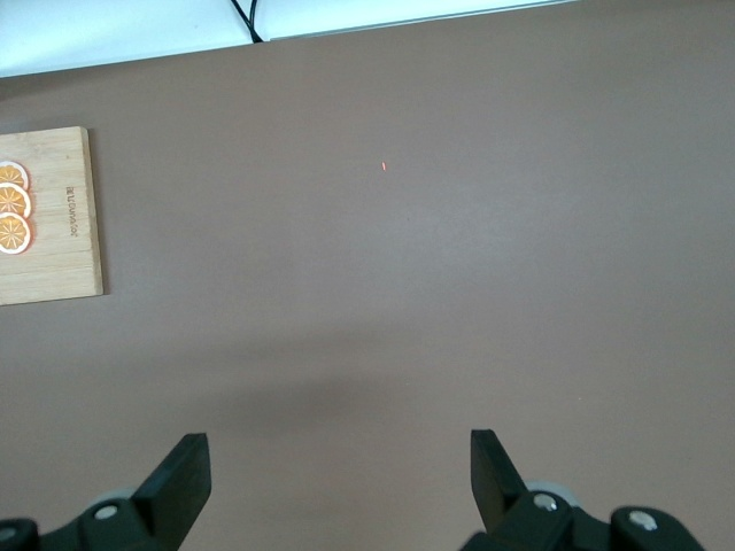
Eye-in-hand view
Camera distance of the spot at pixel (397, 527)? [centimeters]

60.9 centimeters

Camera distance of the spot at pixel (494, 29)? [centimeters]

59.9 centimeters

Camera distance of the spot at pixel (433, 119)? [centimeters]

60.4 centimeters

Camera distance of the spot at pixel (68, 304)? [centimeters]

63.0 centimeters

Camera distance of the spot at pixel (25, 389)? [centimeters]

63.5 centimeters

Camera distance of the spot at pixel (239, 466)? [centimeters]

62.0 centimeters

